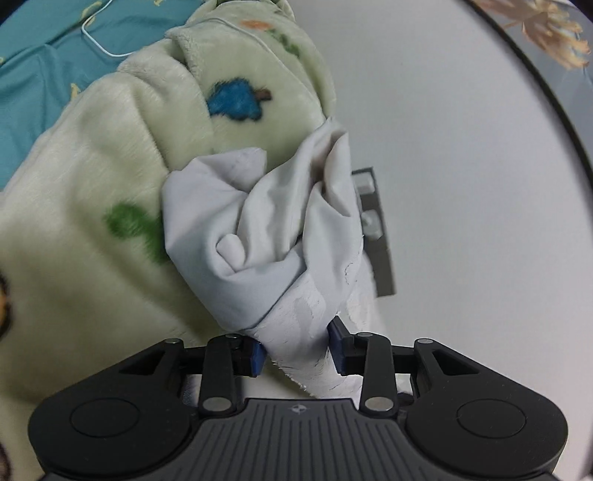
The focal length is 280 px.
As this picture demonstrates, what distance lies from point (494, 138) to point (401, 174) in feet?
0.75

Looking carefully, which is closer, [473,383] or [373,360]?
[473,383]

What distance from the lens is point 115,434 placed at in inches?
1.63

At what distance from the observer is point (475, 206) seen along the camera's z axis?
1.396 feet

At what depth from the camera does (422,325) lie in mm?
434

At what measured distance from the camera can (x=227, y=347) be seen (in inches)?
3.61

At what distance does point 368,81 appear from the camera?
0.53 meters

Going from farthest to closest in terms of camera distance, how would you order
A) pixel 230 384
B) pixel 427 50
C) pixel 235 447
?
pixel 427 50, pixel 230 384, pixel 235 447

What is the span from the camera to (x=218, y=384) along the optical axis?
0.07 metres

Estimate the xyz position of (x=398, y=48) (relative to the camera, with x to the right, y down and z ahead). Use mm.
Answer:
(250, -532, 514)

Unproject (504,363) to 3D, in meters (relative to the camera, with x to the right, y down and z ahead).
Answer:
(0.368, 0.189, 0.367)

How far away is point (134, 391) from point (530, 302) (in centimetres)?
55.4

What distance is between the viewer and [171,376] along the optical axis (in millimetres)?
71

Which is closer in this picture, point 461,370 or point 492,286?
point 461,370

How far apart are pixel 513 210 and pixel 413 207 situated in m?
0.20

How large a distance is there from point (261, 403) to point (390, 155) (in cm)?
53.0

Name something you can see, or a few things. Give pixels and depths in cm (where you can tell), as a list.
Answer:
- pale green fleece blanket (92, 241)
- crumpled white cloth garment (259, 229)
- white wall (444, 147): 45.7 cm

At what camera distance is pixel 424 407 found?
0.184ft
